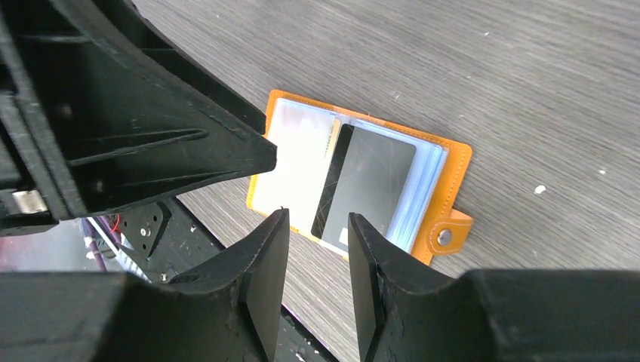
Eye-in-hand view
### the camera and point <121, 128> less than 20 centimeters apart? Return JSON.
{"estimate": true}

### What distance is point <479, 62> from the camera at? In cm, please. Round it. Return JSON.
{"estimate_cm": 19}

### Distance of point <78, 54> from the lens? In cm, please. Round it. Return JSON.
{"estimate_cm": 11}

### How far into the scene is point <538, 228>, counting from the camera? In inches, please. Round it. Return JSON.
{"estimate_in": 7}

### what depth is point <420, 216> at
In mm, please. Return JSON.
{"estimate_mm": 207}

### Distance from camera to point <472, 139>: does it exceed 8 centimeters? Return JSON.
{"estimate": true}

